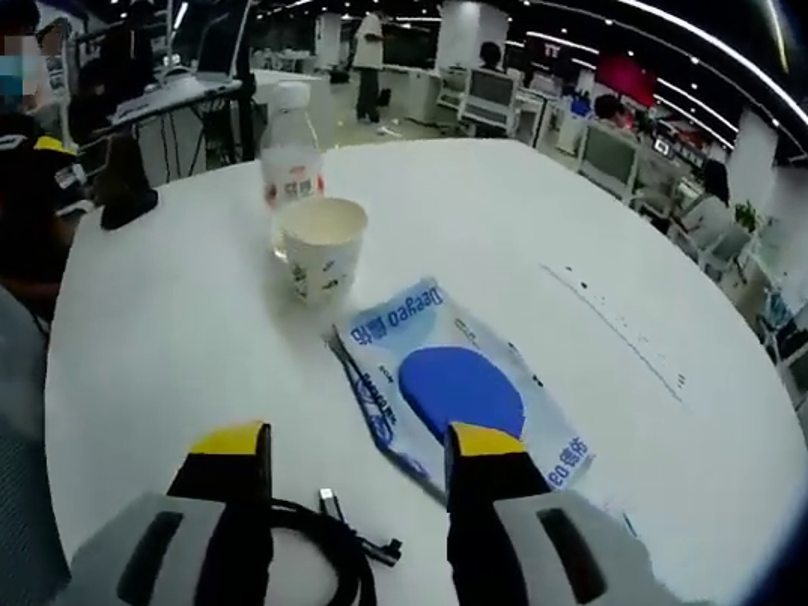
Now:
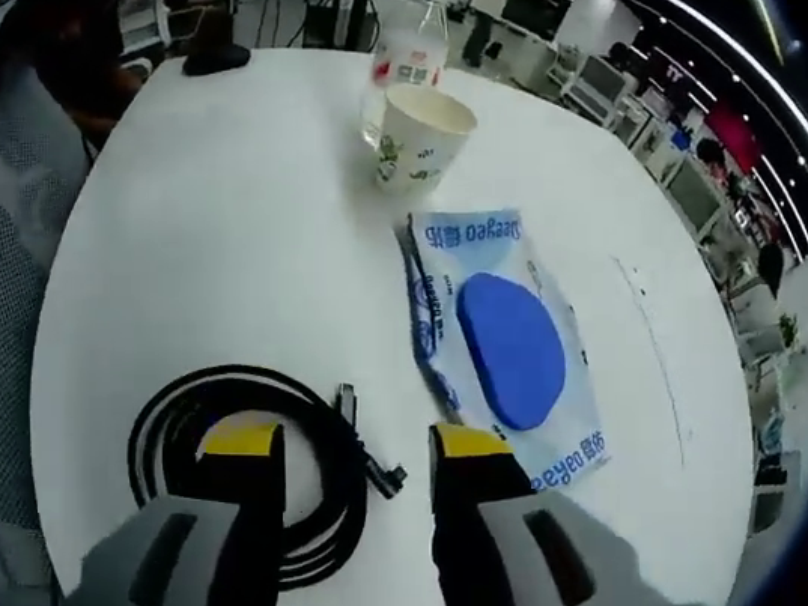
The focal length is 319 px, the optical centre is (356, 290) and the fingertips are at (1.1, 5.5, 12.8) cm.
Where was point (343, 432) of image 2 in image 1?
[337, 528]
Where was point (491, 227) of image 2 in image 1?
[410, 305]
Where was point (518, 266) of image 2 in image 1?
[447, 328]
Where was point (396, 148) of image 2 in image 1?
[302, 269]
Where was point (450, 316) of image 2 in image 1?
[397, 400]
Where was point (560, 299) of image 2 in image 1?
[498, 342]
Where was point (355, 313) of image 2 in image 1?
[313, 427]
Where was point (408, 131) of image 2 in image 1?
[307, 253]
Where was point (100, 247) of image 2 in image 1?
[79, 420]
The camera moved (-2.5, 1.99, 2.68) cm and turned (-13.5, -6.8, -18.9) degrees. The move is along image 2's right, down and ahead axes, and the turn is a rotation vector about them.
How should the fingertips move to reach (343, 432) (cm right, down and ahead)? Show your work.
Same point in image 1: (337, 528)
Lens distortion: too large to triangulate
Estimated depth ~ 14.2 cm
Right of the camera ~ -0.6 cm
Down from the camera ~ 6.8 cm
Offset = (right, down, depth) - fingertips = (-0.6, 6.8, 14.2) - (1.1, 5.5, 12.8) = (-1.7, 1.3, 1.4) cm
Between the fingers? maybe
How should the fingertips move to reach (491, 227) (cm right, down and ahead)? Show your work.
Same point in image 1: (410, 305)
Lens distortion: too large to triangulate
Estimated depth ~ 22.9 cm
Right of the camera ~ 10.5 cm
Down from the camera ~ -4.9 cm
Offset = (right, down, depth) - fingertips = (10.5, -4.9, 22.9) - (1.1, 5.5, 12.8) = (9.4, -10.4, 10.1) cm
Between the fingers? no
